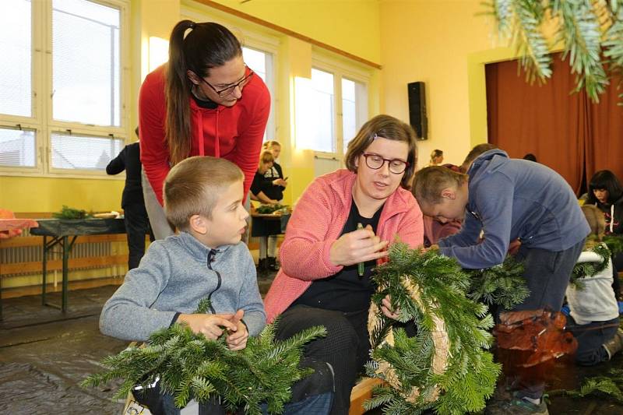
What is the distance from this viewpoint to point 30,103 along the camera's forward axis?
5.86 m

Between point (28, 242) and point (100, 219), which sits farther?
point (28, 242)

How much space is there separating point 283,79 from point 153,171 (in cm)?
725

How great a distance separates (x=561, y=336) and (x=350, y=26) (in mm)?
9229

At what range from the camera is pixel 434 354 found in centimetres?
147

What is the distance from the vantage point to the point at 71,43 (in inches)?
245

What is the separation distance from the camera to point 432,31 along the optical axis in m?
10.5

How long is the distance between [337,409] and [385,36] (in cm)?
1083

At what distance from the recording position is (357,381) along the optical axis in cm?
205

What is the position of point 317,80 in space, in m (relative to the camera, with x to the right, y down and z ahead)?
(0.11, -2.48, 10.02)

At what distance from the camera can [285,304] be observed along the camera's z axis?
6.02ft

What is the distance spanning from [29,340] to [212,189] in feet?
9.21

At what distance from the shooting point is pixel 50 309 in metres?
4.71

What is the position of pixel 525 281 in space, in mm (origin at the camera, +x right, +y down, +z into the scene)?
(968, 335, 2326)

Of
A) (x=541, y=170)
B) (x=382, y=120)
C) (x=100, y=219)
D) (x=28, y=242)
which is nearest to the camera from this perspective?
(x=382, y=120)

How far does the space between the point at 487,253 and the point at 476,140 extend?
8.62m

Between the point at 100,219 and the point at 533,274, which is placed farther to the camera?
the point at 100,219

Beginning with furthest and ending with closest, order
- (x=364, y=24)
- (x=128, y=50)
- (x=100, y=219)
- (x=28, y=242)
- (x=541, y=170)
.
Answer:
(x=364, y=24) → (x=128, y=50) → (x=28, y=242) → (x=100, y=219) → (x=541, y=170)

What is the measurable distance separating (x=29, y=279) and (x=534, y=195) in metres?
5.40

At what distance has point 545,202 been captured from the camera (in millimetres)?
2309

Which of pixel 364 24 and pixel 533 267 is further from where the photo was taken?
pixel 364 24

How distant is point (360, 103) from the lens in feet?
37.1

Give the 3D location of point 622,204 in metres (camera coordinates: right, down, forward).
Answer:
(3.14, -0.03, 5.18)
